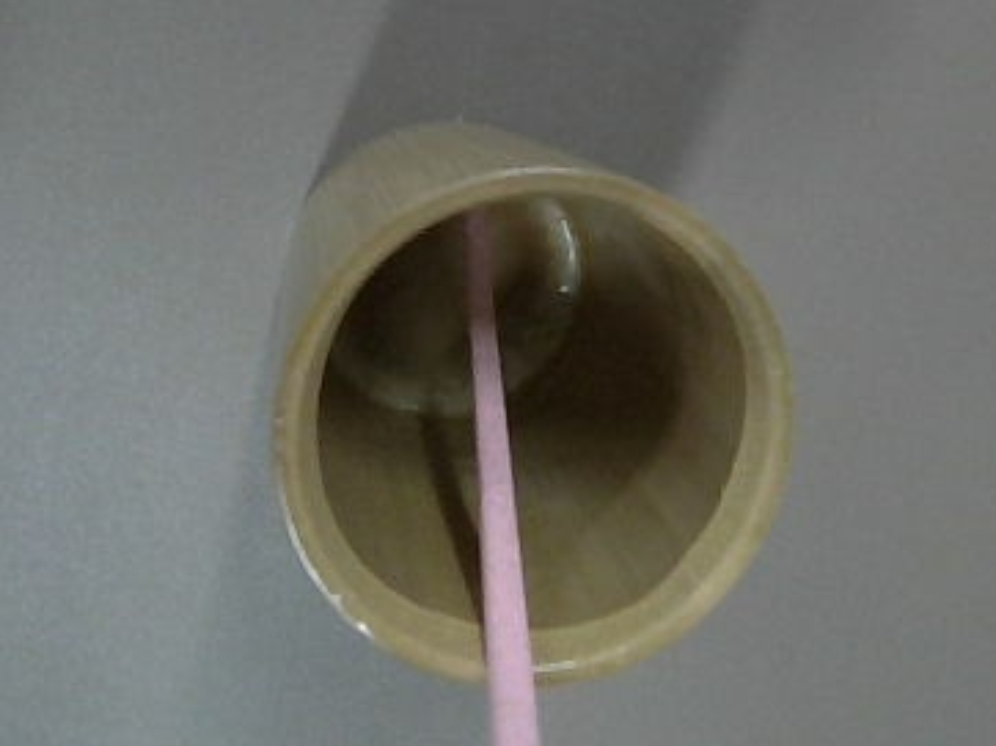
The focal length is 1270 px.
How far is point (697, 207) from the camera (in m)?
0.33
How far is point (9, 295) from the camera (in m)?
0.31
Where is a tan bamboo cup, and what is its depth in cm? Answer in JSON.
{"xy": [367, 411], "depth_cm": 29.9}
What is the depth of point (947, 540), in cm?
34.8
